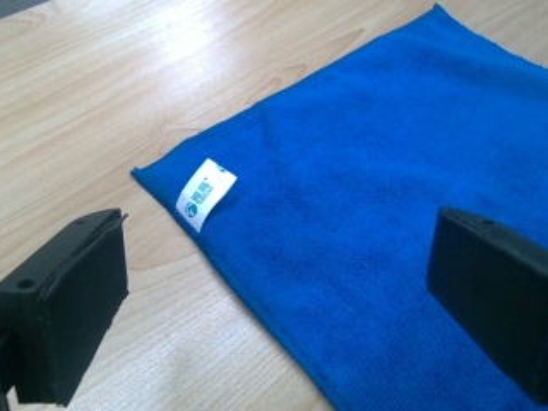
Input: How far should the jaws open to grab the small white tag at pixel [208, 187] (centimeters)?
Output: I'd say 1.8cm.
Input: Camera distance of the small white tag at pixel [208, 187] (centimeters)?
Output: I'd say 19.3cm.
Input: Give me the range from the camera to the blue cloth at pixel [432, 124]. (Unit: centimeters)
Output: It's about 24.6cm away.
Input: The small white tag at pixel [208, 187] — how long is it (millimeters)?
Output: About 33mm.
